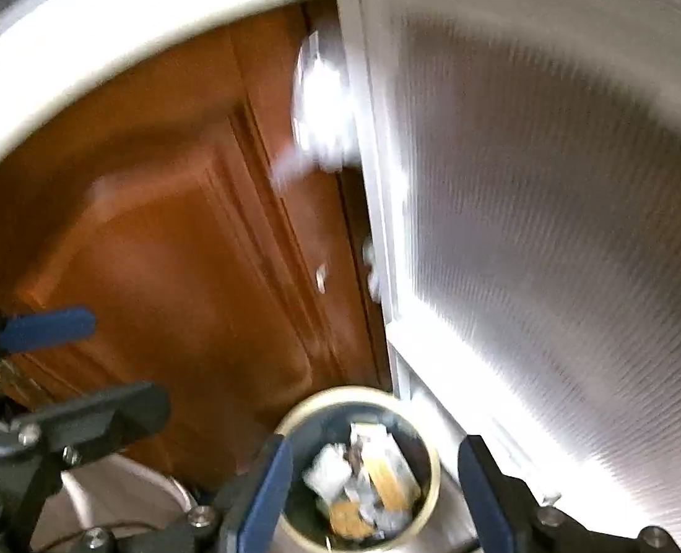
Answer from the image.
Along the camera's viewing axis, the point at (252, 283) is 35.3 centimetres out.
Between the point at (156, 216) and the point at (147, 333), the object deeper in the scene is the point at (147, 333).
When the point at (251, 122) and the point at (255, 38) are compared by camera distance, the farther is the point at (251, 122).
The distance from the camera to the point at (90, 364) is 28.3 centimetres.
